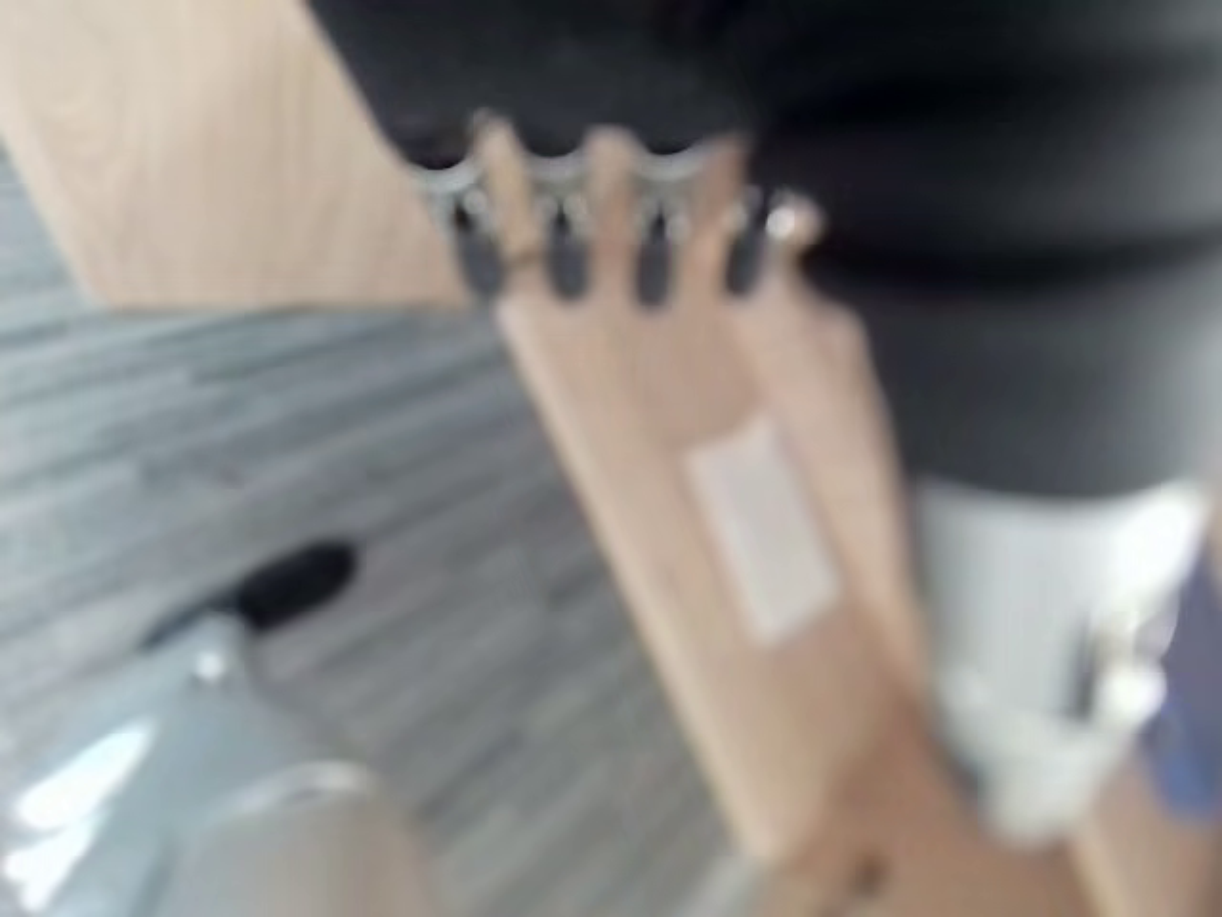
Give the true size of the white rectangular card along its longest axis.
24.0 cm
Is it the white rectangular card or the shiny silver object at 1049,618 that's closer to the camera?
The shiny silver object
